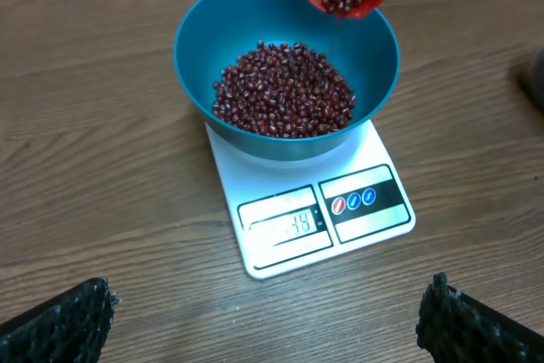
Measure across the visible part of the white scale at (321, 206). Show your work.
True size ≈ 15.1 cm
Opposite edges: (228, 204), (390, 159)
Size in pixels = √((390 - 228)² + (204 - 159)²) = 168 px
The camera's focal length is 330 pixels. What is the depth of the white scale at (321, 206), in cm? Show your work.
Depth = focal length × true size / size in pixels = 330 × 15.1 / 168 = 29.7 cm
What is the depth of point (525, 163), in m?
0.33
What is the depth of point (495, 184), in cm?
31.5
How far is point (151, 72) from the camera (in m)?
0.36
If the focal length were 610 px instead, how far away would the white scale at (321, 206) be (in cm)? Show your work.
Depth = focal length × true size / size in pixels = 610 × 15.1 / 168 = 54.8 cm
